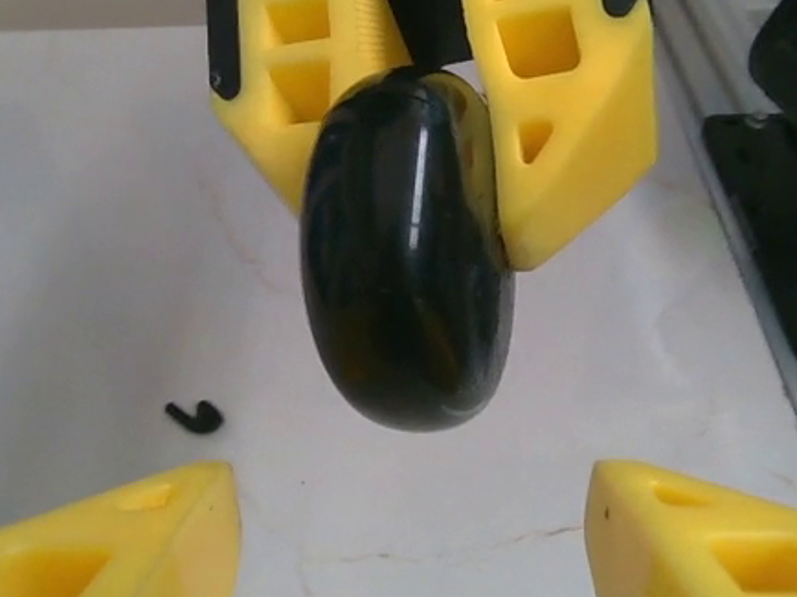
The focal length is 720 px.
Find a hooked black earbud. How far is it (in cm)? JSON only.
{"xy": [199, 419], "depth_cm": 34.8}
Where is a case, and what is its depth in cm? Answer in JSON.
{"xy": [404, 269], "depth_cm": 8.3}
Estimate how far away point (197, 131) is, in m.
0.518
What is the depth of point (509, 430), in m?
0.344
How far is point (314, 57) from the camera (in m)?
0.115
